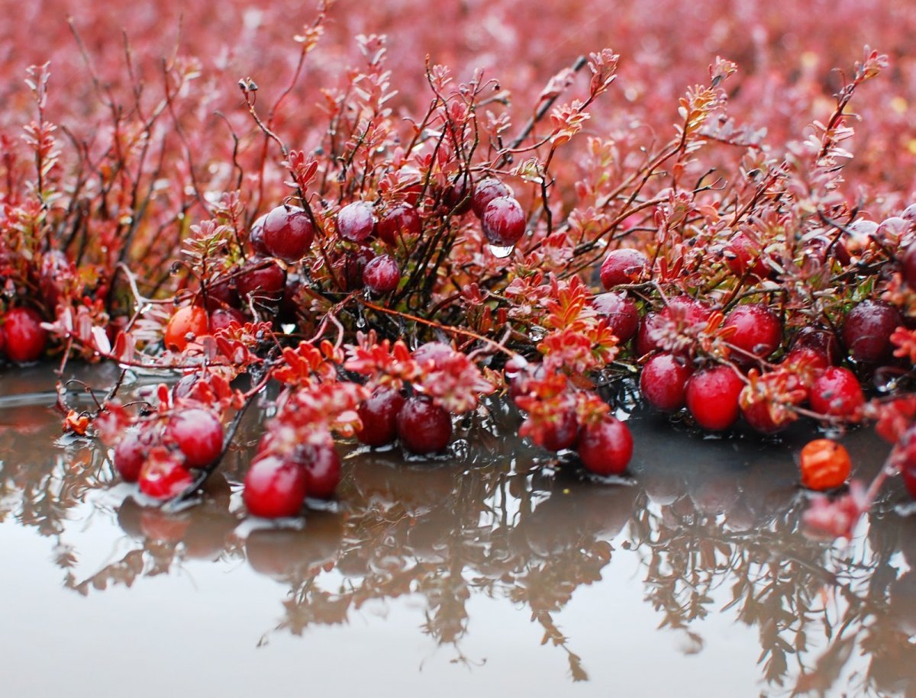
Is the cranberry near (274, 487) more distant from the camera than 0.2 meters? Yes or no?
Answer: yes
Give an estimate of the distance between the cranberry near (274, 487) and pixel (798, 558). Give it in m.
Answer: Looks like 0.129 meters.
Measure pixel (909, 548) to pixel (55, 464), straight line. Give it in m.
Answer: Roughly 0.231 meters.
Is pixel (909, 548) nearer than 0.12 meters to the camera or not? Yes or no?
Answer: no
